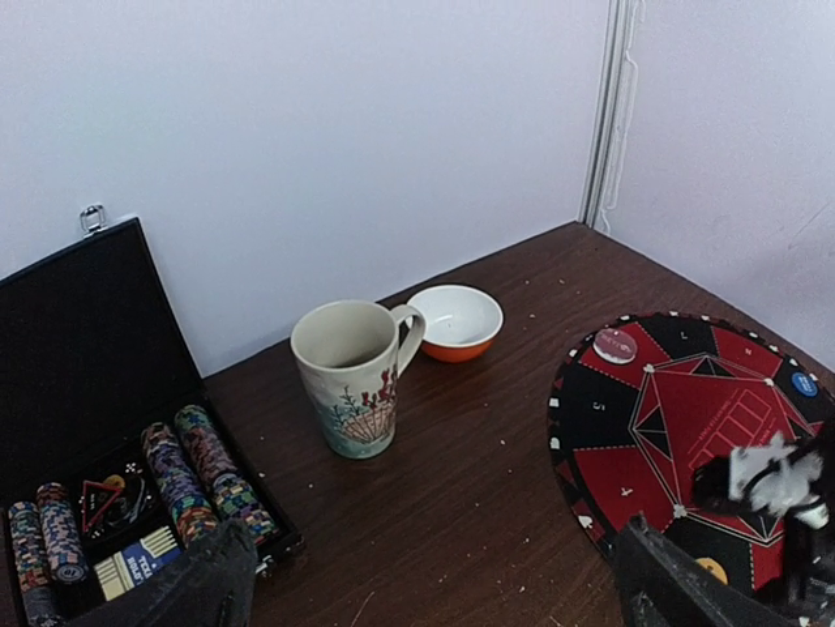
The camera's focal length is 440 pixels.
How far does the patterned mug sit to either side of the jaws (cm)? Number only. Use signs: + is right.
-7.3
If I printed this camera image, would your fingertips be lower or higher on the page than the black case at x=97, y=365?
lower
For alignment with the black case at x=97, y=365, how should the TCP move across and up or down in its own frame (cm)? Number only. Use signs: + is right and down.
-34.5, 10.0
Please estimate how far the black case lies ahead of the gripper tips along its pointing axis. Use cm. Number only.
24.1
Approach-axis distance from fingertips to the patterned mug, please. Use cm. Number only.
22.3
